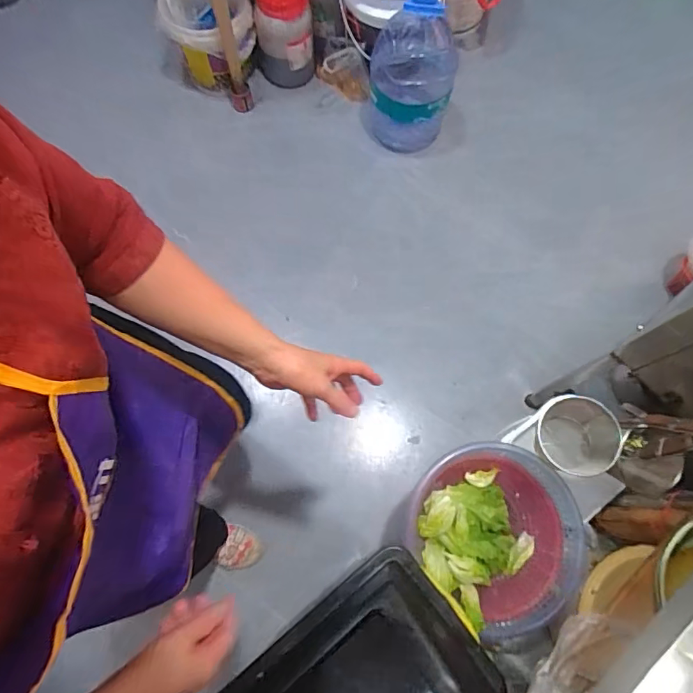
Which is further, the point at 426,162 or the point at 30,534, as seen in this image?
the point at 426,162

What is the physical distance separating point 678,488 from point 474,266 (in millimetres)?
820

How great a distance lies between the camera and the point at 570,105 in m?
1.702

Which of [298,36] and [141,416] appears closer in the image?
[141,416]

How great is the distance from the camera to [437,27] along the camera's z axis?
1.279 m

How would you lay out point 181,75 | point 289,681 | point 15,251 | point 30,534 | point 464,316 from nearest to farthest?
point 15,251, point 30,534, point 289,681, point 464,316, point 181,75

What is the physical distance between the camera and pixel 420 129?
1.454 meters

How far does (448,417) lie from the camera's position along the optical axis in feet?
4.007

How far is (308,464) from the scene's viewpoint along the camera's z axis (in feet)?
4.065

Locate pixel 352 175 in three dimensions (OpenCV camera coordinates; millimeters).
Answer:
(22, -550, 1516)

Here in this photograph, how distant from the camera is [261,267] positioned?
151.2cm

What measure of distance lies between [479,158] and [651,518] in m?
1.168

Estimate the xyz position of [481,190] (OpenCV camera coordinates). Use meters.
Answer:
(0.430, -0.498, 1.492)

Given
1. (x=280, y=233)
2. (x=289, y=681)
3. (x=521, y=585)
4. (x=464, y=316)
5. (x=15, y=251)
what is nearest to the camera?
(x=15, y=251)

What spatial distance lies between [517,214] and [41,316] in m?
1.483

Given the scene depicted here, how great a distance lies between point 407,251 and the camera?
1449 millimetres

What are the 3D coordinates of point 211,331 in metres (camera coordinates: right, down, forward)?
(-0.128, -0.015, 0.461)

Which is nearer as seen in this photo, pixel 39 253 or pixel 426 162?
pixel 39 253

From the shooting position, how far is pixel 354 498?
1195mm

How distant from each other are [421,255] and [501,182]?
1.247 ft

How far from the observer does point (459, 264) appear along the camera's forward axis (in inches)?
56.60

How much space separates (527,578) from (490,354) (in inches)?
23.50

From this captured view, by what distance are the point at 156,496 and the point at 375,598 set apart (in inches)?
12.53
